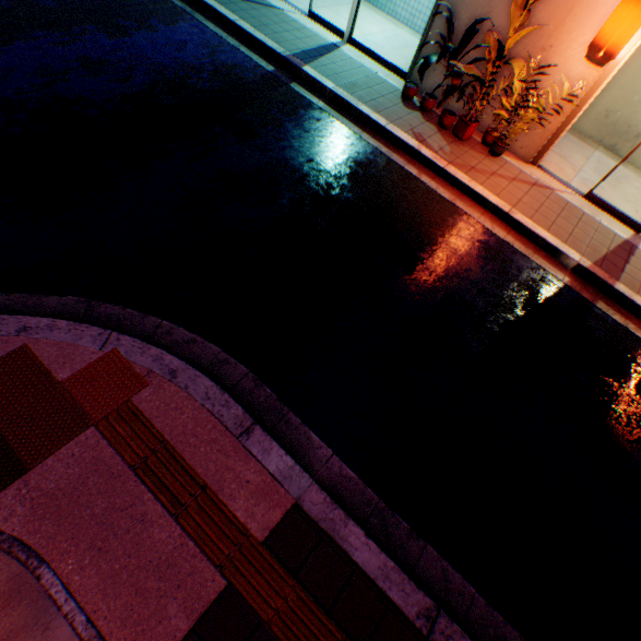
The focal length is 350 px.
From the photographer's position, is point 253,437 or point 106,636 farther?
point 253,437

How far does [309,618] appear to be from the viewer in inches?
98.2

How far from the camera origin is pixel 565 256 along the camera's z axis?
5.88 metres

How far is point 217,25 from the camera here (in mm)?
7674

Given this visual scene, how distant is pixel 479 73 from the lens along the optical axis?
273 inches

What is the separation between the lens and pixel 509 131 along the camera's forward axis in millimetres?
6836

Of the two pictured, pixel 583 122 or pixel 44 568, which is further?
pixel 583 122

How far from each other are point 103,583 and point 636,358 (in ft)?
22.7

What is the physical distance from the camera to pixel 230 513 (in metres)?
2.72

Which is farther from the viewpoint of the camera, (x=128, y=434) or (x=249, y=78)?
(x=249, y=78)

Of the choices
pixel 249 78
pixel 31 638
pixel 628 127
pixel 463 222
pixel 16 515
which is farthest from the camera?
pixel 628 127

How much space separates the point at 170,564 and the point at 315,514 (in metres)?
1.12

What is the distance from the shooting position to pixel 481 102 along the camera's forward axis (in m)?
7.17

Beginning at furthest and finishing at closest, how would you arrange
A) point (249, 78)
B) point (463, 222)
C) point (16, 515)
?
point (249, 78)
point (463, 222)
point (16, 515)

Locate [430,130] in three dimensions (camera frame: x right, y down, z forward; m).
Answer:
(2.18, -3.75, 7.05)

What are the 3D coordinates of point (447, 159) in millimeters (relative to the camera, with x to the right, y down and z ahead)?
(2339, -2963, 6582)

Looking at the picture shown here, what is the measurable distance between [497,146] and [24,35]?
846cm

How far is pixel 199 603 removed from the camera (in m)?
2.39

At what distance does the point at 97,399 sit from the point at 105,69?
5892 mm

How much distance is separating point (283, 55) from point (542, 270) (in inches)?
256

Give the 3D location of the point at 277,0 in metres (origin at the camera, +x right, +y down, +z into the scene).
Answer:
(-1.06, -7.83, 8.76)

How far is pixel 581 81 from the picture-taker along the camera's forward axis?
6095 millimetres

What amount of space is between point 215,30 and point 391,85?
3.92 metres
